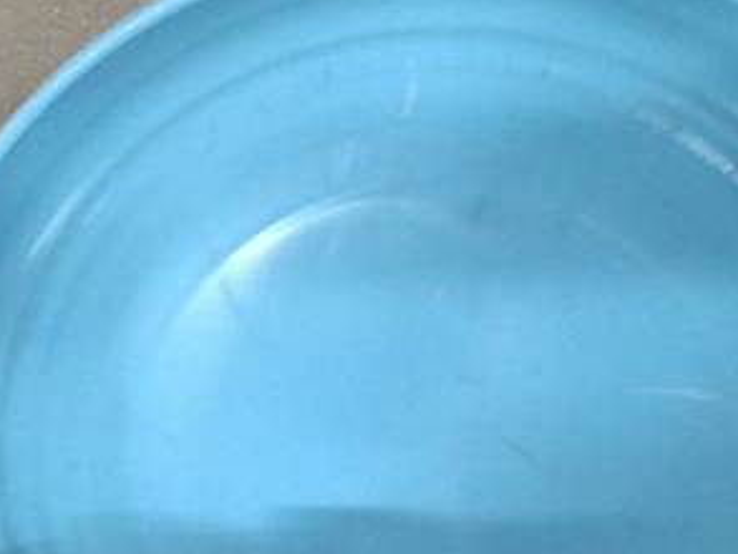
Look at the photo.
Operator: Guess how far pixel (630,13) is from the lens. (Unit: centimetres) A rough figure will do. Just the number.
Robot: 16
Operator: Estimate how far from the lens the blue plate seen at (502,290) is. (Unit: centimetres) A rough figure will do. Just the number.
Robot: 18
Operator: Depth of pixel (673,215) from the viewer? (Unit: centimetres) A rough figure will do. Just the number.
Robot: 17
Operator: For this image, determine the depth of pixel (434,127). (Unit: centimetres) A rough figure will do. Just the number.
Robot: 17
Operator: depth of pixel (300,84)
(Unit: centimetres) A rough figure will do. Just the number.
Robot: 17
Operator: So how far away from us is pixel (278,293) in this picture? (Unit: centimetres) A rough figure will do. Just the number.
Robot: 18
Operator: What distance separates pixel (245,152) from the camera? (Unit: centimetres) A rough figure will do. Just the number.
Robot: 18
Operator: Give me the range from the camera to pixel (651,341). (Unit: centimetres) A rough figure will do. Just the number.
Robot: 18
